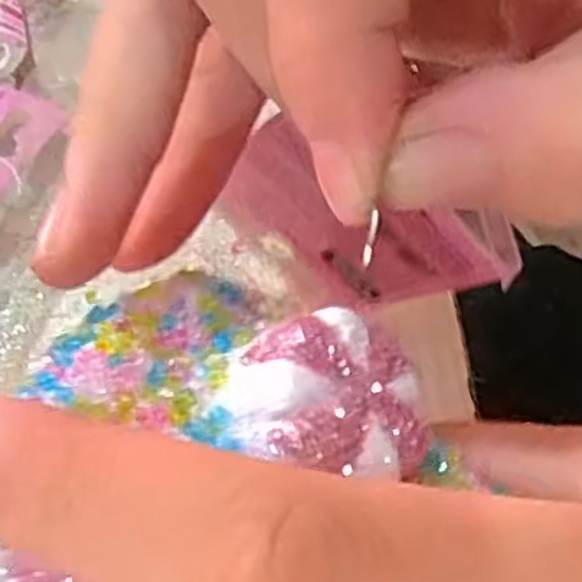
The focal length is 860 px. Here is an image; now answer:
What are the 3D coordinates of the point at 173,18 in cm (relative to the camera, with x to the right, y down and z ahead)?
(-1.7, -3.8, 12.2)

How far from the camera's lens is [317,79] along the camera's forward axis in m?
0.103

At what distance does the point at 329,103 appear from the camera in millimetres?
104

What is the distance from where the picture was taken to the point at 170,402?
0.107 meters

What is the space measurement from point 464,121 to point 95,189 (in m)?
0.049

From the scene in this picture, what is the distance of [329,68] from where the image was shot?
10.2cm

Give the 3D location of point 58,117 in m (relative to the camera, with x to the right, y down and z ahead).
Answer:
(-0.058, -0.043, 0.212)

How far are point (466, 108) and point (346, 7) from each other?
0.065ft

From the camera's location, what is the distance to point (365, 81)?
0.337 feet

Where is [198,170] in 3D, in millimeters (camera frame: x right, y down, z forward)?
(-16, -20, 143)

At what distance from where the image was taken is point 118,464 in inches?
3.04

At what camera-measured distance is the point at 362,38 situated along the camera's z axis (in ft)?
0.330

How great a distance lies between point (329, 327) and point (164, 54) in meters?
0.046

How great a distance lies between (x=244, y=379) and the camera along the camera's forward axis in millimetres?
108

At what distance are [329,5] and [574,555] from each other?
0.063 m

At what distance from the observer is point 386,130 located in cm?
10.5
